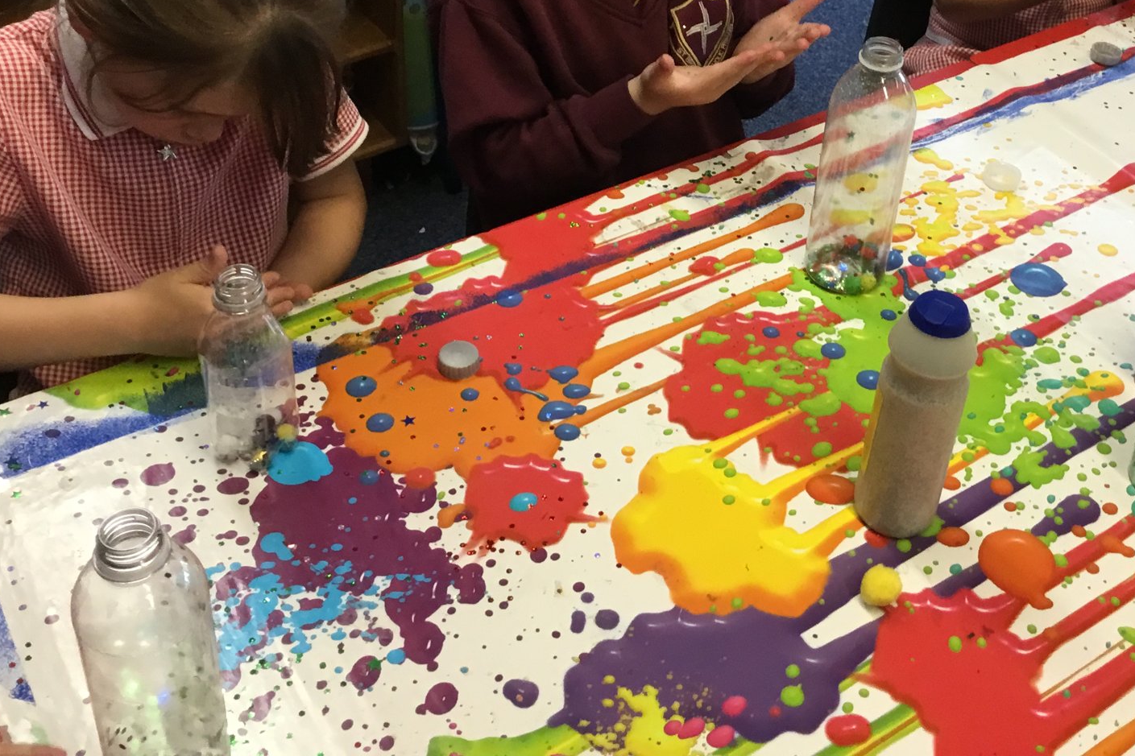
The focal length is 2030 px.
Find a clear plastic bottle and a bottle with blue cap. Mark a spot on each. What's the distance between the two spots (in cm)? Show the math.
Clear plastic bottle: pixel (860, 173), depth ≈ 148.9 cm
Bottle with blue cap: pixel (916, 415), depth ≈ 120.4 cm
Offset across the image ≈ 13.9 cm
Depth offset = 148.9 − 120.4 = 28.5 cm
Distance = √(offset across the image² + depth offset²) = √(13.9² + 28.5²) = 31.7 cm
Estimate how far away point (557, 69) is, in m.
1.614
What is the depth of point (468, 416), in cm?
130.0
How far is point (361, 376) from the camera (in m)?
1.320
